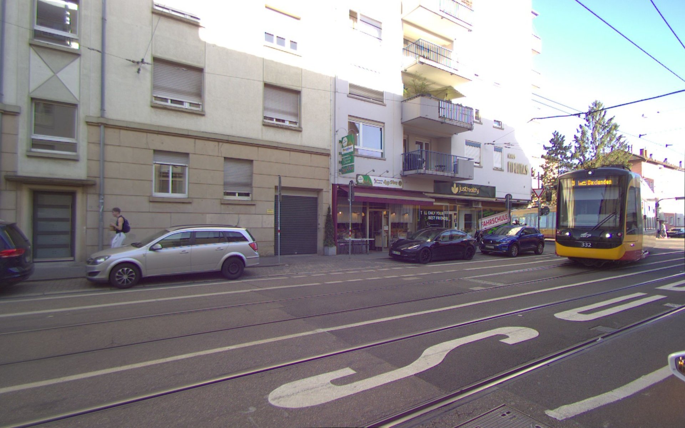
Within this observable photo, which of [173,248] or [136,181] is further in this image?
[136,181]

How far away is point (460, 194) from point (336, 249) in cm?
939

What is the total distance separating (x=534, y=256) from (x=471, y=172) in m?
6.28

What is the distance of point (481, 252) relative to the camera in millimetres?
18056

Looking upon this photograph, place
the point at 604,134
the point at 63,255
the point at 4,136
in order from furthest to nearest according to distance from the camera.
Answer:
the point at 604,134, the point at 63,255, the point at 4,136

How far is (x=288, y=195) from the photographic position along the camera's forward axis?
15898mm

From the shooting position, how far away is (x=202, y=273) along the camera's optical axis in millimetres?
10558

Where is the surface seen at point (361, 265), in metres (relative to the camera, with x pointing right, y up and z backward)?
(0.63, -1.74, -13.16)

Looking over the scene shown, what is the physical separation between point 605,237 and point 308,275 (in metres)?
9.95

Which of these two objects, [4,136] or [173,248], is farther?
[4,136]

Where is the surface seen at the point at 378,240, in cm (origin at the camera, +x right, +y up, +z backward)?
(187, -126, -1959)

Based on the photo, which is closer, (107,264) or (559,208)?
(107,264)

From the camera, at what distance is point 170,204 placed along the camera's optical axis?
12907 millimetres

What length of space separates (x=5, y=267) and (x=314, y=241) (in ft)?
35.3

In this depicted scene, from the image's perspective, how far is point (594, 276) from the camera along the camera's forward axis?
31.6 ft

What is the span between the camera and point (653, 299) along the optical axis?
680cm

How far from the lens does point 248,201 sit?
14.4m

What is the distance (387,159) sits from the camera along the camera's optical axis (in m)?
18.8

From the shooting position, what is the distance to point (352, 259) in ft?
46.8

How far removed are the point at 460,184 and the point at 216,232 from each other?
16.2 m

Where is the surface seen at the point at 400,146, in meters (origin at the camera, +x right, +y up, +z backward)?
(3.42, 4.14, -21.52)

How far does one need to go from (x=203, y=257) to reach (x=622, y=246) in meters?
13.3

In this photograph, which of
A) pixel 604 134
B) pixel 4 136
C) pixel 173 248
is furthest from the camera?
pixel 604 134
